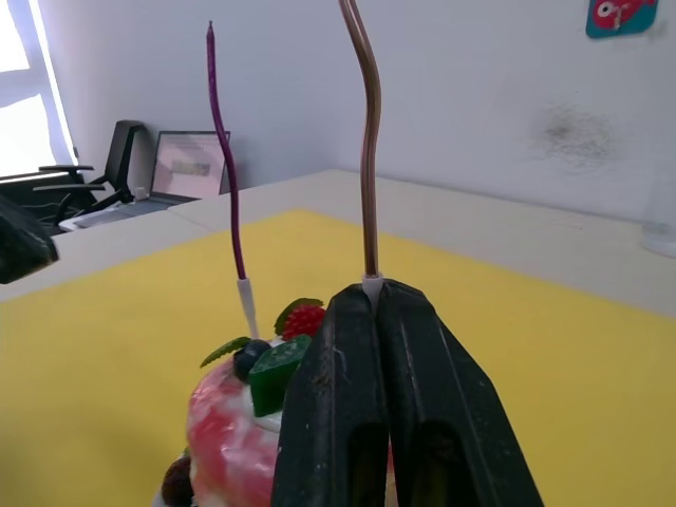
which nearer the spot at pixel (538,138) vs the spot at pixel (522,273): the spot at pixel (522,273)
the spot at pixel (630,130) camera range: 55 centimetres
Distance (the spot at pixel (522,273), the spot at pixel (466,259)): 6 centimetres
the spot at pixel (654,149) depth (from camera): 53 centimetres
the spot at pixel (466,259) or the spot at pixel (626,50) nearer camera: the spot at pixel (466,259)
lens-to-spot at pixel (104,271) distance: 43 centimetres
the spot at pixel (630,130) / the spot at pixel (626,50) distance: 10 centimetres
